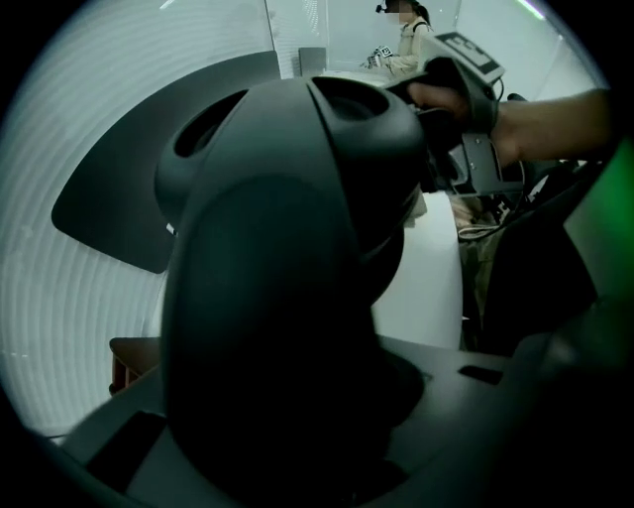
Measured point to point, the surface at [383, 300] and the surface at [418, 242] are 12.8 cm apart.
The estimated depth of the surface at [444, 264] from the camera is 23.4 cm.
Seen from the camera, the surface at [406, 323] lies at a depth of 20.7 cm.
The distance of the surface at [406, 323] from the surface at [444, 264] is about 13.7 cm.
